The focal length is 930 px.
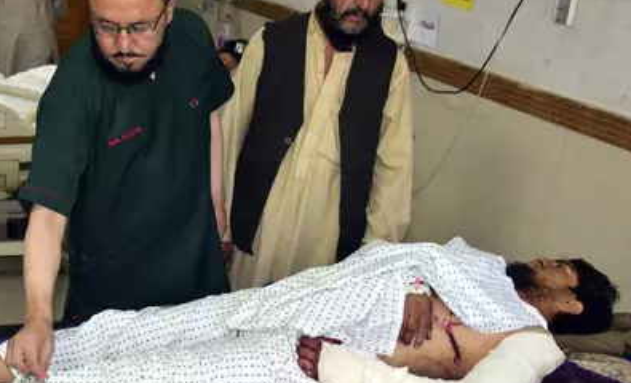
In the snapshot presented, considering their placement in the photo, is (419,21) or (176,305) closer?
(176,305)

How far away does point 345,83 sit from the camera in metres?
2.38

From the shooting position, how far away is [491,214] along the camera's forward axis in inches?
112

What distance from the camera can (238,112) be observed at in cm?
245

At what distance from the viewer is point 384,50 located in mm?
2392

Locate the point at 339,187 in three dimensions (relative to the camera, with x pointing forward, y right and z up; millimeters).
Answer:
(2452, 62, 10)

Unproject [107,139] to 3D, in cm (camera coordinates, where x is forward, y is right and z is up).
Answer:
(182, -41, 10)

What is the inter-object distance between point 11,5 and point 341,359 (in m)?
3.39

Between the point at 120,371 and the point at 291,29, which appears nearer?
the point at 120,371

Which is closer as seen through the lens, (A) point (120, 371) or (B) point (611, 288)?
(A) point (120, 371)

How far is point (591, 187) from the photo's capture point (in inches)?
97.5

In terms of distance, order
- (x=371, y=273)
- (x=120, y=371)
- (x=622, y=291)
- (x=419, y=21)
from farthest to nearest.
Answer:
(x=419, y=21)
(x=622, y=291)
(x=371, y=273)
(x=120, y=371)

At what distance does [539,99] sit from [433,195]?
1.94 feet

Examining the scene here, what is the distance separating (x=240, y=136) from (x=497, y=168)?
822 mm

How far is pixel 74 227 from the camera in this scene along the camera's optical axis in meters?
1.95

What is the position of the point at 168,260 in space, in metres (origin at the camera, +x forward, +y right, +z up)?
(2.04, -0.33, -0.15)

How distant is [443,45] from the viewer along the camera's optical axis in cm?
308

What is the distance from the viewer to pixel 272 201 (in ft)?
8.12

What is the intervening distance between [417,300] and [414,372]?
0.52ft

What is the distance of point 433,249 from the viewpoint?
2020mm

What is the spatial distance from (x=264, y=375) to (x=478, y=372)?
409 millimetres

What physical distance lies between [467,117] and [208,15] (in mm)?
2298

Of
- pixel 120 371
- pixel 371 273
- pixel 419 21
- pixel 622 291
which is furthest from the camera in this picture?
pixel 419 21
